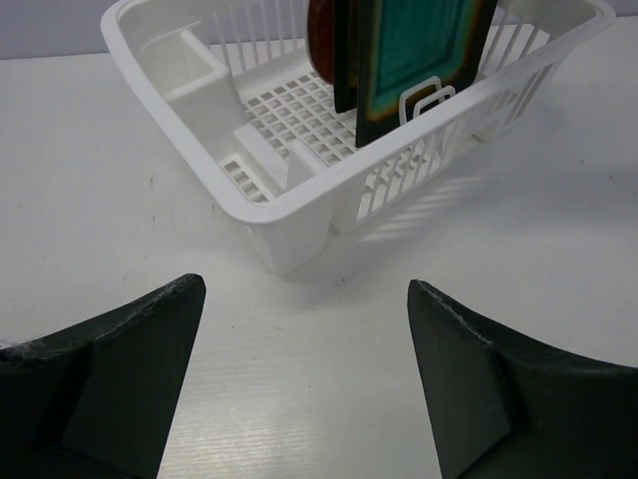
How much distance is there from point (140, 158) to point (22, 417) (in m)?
0.455

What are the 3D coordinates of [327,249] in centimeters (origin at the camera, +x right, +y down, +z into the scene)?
(0.9, 0.7, 39.9)

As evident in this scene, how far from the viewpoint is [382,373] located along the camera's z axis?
13.18 inches

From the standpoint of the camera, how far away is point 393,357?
342mm

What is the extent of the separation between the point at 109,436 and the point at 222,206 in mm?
176

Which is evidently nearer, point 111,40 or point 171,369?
point 171,369

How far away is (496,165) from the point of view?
0.462 meters

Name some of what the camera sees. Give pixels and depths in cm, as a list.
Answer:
- square teal plate [424,51]: 43.1 cm

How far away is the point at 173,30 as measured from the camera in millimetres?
412

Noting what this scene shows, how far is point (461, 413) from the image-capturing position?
9.2cm

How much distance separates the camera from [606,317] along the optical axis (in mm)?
361

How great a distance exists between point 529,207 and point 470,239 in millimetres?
86

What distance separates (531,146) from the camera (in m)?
0.479

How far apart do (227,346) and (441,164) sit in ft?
0.944

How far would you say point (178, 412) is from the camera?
31.6cm

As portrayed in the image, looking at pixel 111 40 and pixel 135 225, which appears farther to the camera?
pixel 135 225

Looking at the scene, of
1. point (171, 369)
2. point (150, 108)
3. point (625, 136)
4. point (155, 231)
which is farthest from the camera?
point (625, 136)

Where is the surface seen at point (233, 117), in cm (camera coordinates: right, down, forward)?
(-9.1, -13.4, 41.7)
